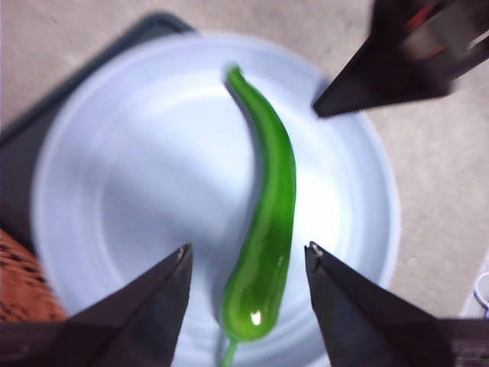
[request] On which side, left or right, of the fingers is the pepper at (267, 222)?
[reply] Should be right.
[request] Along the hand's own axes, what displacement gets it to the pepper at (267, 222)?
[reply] Go 0.4 in to the right, 1.1 in down and 3.3 in forward.
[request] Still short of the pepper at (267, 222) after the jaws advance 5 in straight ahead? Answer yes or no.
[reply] no
